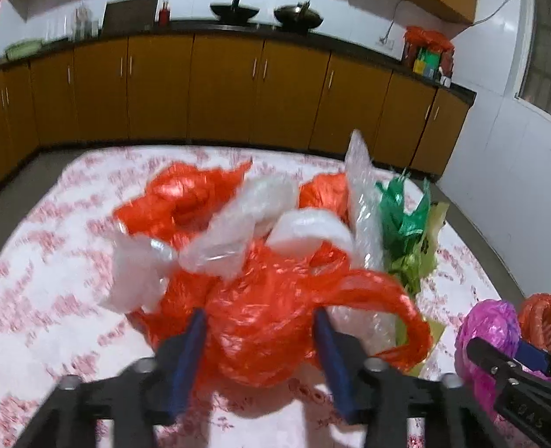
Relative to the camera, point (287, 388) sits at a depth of 13.5cm.
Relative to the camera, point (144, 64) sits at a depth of 116.9cm.
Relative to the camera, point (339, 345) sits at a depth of 8.2cm.
